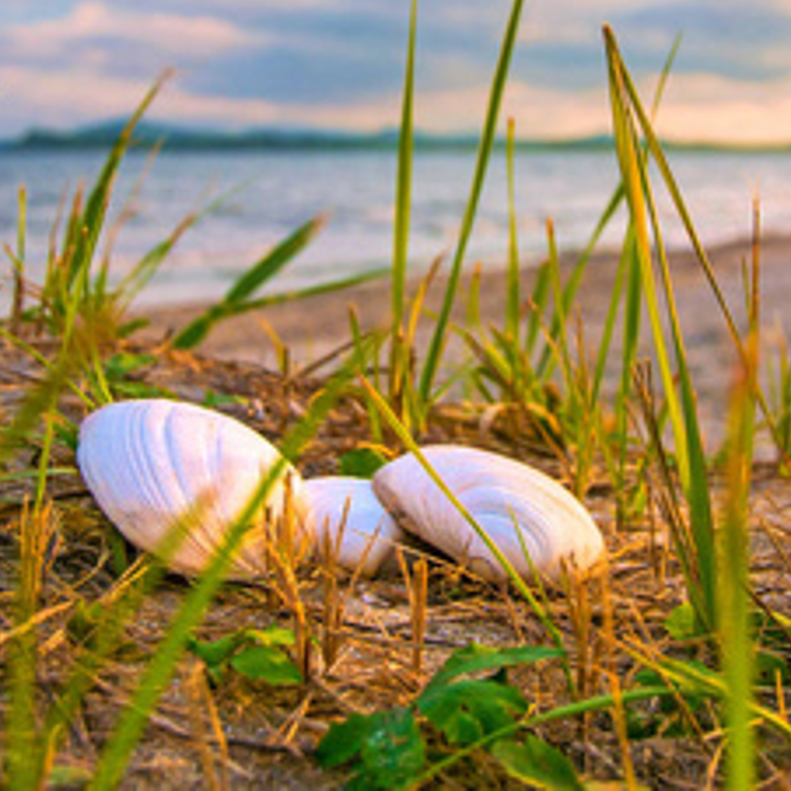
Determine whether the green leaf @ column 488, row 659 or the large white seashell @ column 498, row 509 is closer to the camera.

The green leaf

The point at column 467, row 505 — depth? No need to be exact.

About 21 in

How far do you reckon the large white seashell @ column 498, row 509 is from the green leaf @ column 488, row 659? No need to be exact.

About 5 in

